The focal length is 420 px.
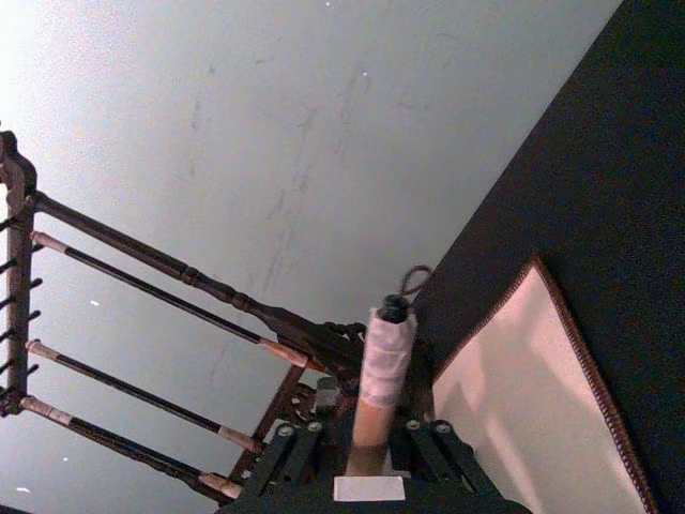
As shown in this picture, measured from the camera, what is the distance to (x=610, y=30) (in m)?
0.305

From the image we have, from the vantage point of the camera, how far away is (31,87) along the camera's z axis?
422 millimetres

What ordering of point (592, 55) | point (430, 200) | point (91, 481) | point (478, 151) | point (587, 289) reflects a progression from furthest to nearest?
point (91, 481)
point (430, 200)
point (478, 151)
point (592, 55)
point (587, 289)

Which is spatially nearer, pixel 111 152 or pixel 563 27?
pixel 563 27

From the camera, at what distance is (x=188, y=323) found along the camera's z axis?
56.3 centimetres

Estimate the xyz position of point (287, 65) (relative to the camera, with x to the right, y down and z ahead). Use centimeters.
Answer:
(-4.7, -17.2, 37.6)

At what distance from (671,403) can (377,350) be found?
10.6cm

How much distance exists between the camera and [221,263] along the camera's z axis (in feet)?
1.645

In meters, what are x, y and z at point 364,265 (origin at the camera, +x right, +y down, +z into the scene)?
(0.027, 0.008, 0.472)

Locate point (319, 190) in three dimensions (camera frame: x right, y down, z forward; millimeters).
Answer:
(-21, -69, 434)

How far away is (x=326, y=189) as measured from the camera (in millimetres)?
432

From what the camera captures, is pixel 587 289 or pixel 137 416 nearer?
pixel 587 289

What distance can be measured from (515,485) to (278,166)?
33.7cm

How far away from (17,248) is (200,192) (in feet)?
0.584

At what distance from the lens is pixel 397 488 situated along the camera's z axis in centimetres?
10.0

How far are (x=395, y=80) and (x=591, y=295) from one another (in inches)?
9.84

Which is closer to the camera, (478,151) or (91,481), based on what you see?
(478,151)

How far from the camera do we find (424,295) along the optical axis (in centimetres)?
44.8

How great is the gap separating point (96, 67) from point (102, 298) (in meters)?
0.298

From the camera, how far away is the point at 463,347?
0.986 ft

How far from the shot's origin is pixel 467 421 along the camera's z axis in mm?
259

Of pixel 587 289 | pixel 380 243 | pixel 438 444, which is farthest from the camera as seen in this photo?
pixel 380 243

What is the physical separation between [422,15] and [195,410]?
61.5 centimetres
